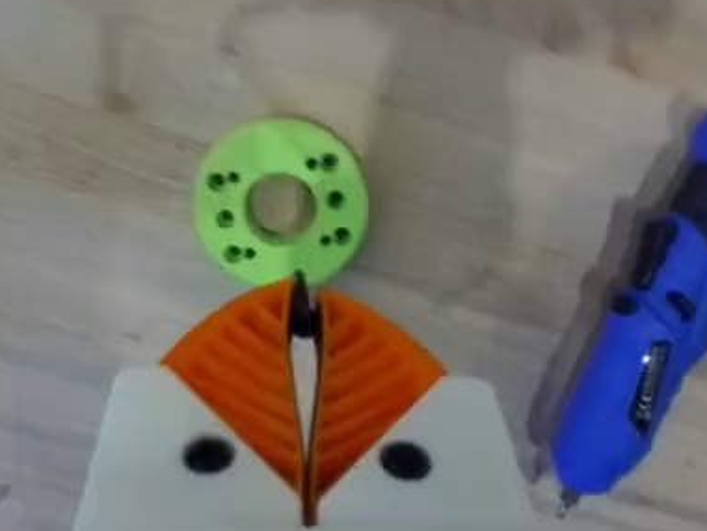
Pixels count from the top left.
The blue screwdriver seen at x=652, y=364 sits 35.0 cm from the camera.
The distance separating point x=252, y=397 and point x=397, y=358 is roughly 3.7 cm.
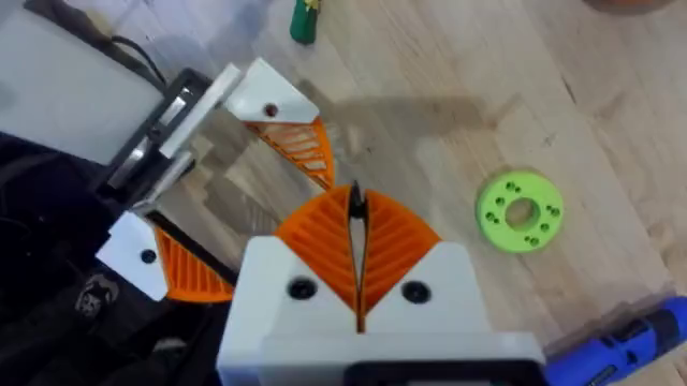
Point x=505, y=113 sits 41.8 cm from the camera.
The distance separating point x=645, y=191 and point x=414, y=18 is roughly 31.6 cm.
